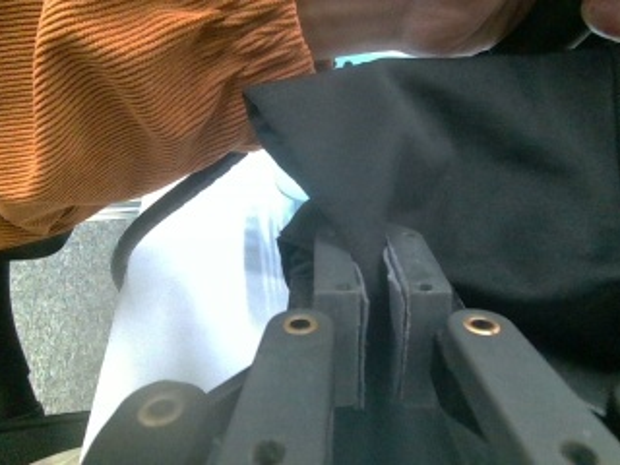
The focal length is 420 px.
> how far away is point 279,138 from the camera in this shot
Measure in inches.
about 4.4 inches
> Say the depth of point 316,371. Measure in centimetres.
about 6.0 centimetres
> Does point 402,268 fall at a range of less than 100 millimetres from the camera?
yes
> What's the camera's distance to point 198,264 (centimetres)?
about 30.6 centimetres
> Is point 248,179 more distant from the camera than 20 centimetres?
yes
